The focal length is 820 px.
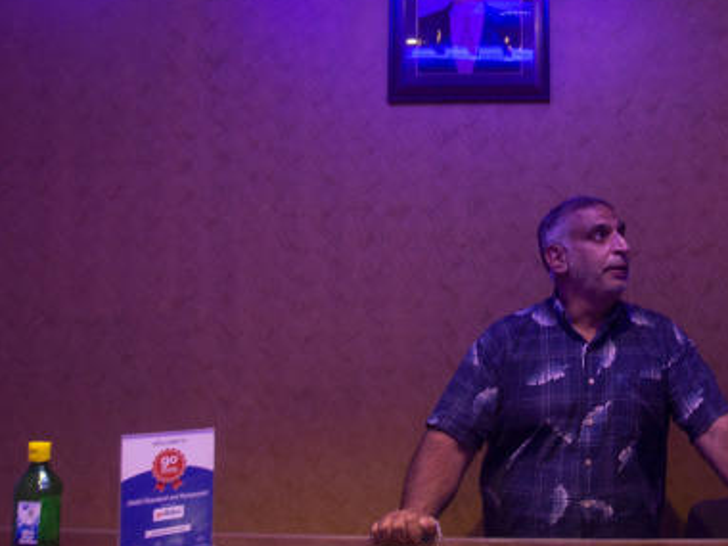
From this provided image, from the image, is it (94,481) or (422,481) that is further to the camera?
(94,481)

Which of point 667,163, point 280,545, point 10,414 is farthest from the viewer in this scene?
point 10,414

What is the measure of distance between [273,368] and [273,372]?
1 centimetres

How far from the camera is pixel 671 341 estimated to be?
2.20m

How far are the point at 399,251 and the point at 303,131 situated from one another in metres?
0.55

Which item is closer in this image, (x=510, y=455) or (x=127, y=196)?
(x=510, y=455)

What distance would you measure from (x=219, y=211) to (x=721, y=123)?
1777 millimetres

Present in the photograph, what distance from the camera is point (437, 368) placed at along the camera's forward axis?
2.80 metres

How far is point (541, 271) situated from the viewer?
107 inches

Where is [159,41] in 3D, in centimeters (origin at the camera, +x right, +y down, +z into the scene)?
(-70, -84, 306)

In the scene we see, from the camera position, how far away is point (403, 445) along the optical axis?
283 centimetres

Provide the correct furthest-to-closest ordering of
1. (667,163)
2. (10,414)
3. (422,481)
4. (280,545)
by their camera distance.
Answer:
(10,414) > (667,163) > (422,481) > (280,545)

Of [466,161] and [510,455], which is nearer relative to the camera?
[510,455]

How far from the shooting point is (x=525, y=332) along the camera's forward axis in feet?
7.42

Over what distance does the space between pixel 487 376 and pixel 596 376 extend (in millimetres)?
300

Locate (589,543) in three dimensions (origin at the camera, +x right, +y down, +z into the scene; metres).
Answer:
(0.44, 0.52, 1.53)

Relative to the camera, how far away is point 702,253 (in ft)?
8.60

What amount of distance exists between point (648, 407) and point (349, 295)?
3.73ft

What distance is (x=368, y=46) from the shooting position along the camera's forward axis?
2.90m

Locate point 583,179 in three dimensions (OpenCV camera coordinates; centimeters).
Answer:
(76, -32, 271)

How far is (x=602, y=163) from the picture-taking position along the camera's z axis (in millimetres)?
2700

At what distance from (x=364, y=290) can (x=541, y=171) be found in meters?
0.74

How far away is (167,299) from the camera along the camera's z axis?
3.02 m
